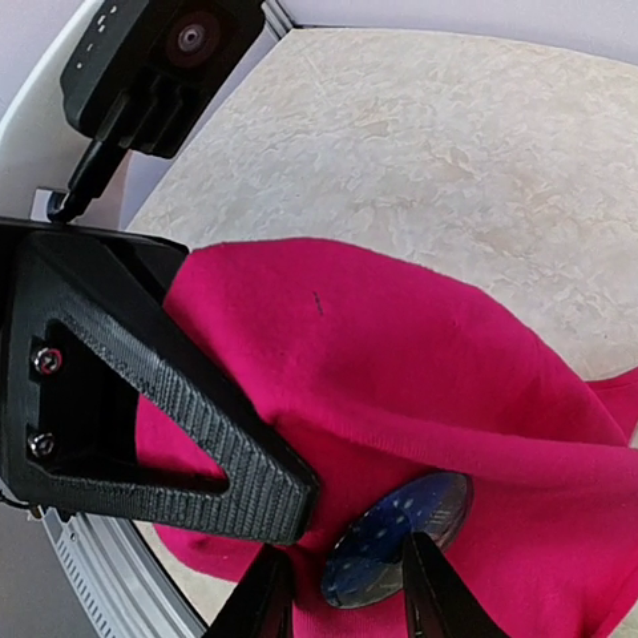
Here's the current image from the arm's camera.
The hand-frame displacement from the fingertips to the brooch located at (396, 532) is 0.011 m right, 0.011 m up and 0.003 m back.
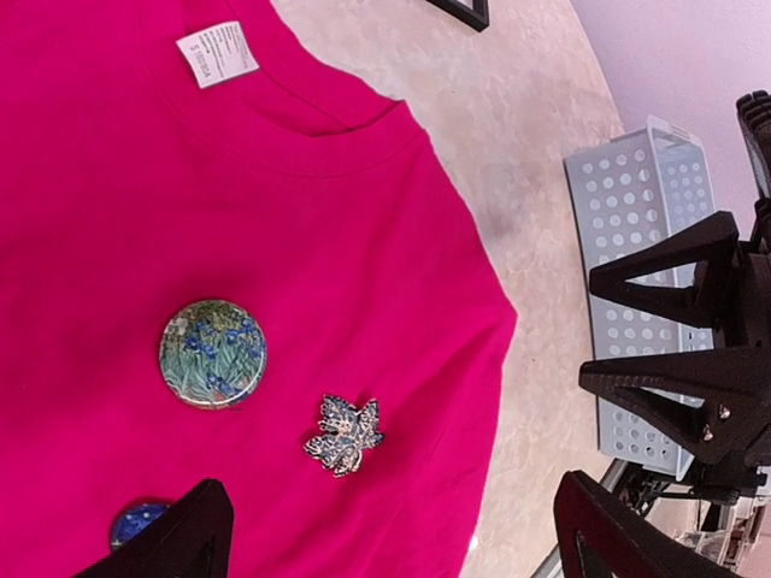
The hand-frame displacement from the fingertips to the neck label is 0.074 m left, 0.113 m up and 0.124 m forward.
